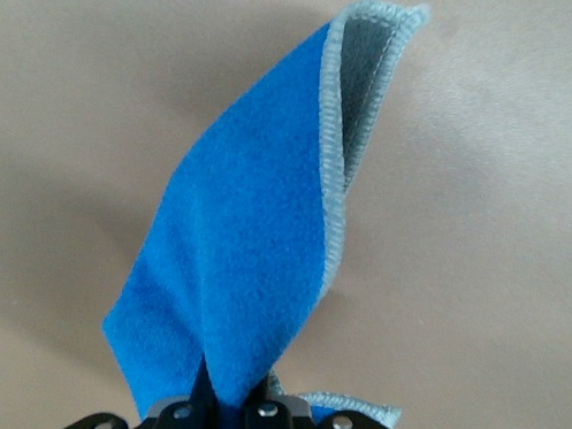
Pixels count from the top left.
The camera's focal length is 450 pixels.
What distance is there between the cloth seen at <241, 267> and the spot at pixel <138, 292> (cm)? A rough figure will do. 7
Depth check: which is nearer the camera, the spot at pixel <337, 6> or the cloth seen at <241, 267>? cloth seen at <241, 267>
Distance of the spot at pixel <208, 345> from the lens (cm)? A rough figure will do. 14
